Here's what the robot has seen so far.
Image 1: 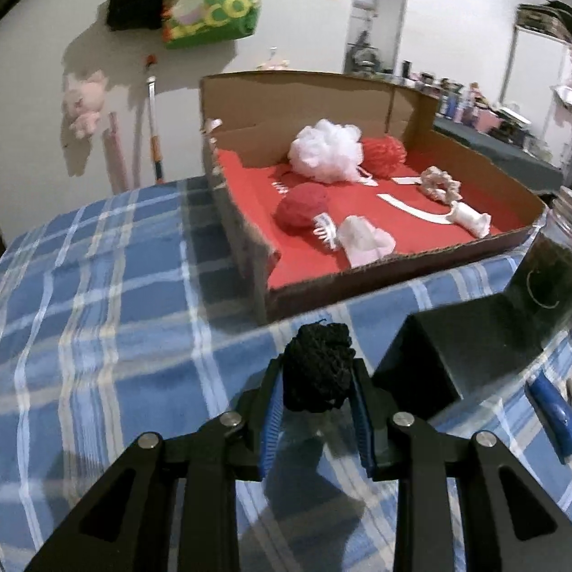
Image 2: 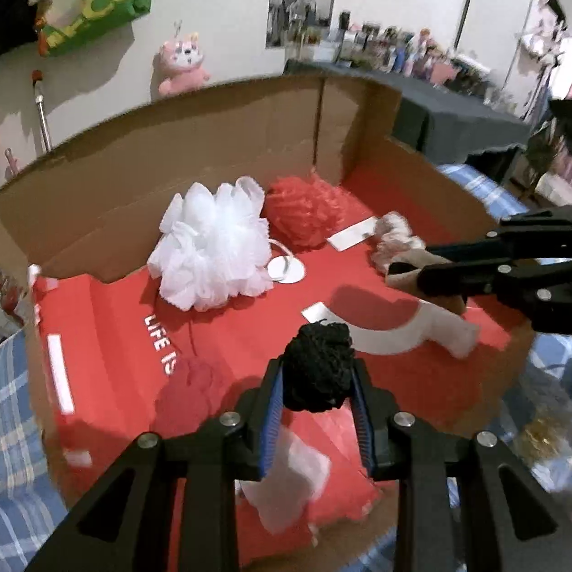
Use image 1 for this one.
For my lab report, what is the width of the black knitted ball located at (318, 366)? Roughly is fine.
0.03 m
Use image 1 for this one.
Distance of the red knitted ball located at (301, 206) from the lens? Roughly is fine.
0.23 m
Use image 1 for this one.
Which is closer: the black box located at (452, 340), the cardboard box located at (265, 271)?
the black box
